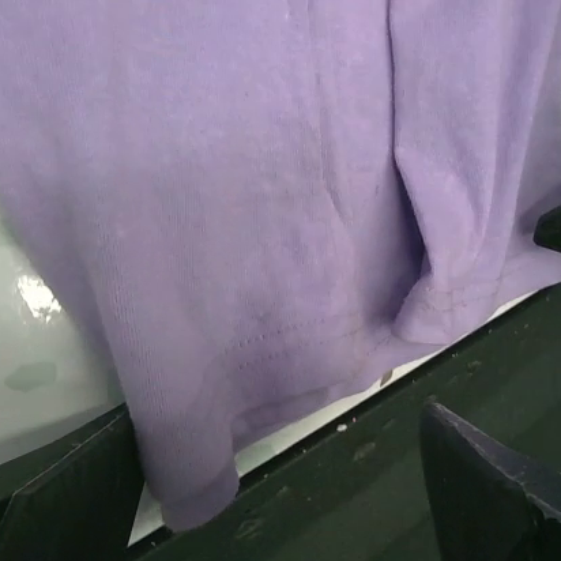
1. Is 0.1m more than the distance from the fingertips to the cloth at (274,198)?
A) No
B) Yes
B
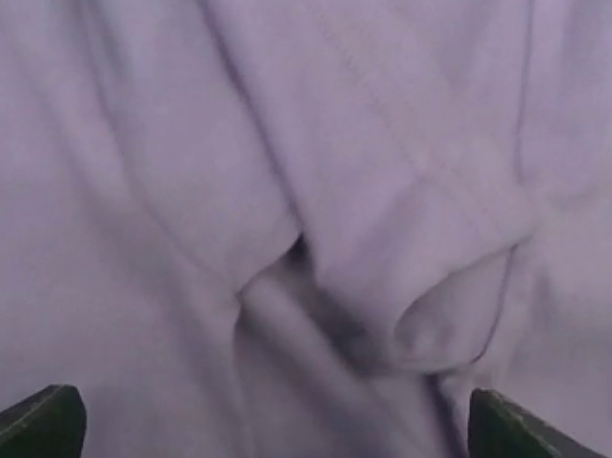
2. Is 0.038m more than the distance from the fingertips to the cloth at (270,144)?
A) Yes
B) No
B
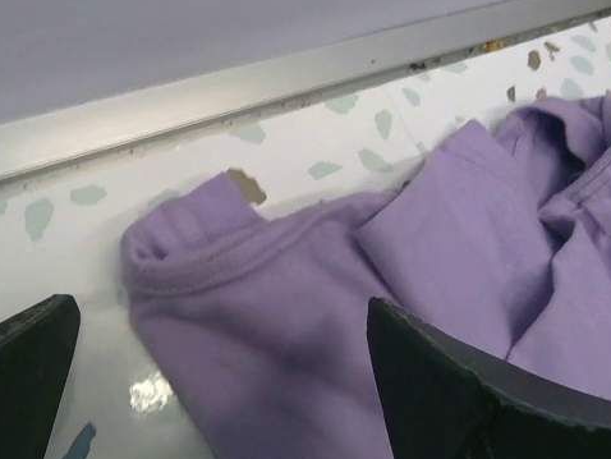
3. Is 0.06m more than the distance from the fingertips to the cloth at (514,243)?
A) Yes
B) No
B
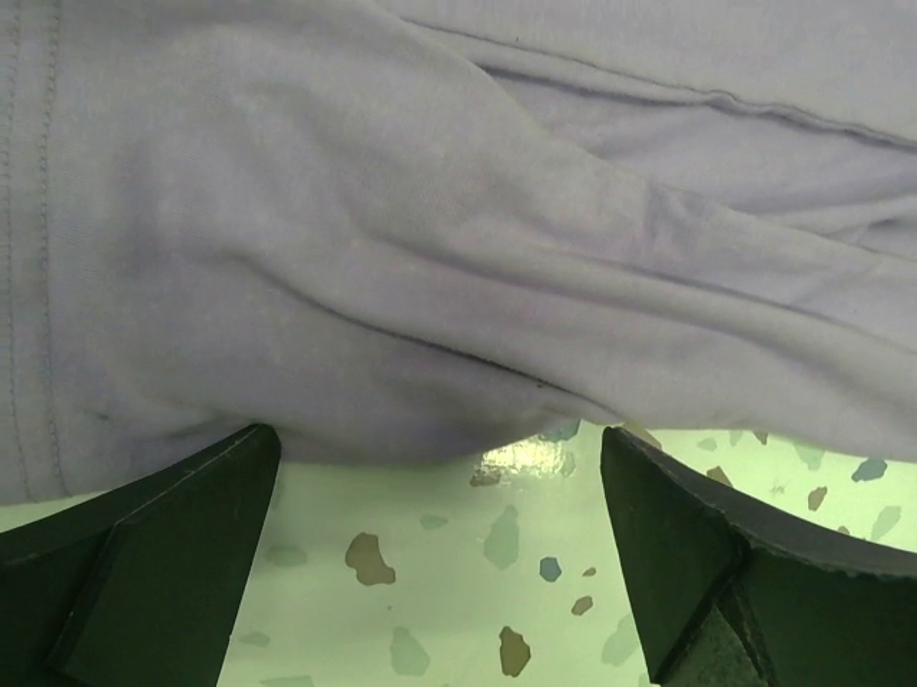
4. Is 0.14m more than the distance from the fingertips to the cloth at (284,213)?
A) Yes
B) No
A
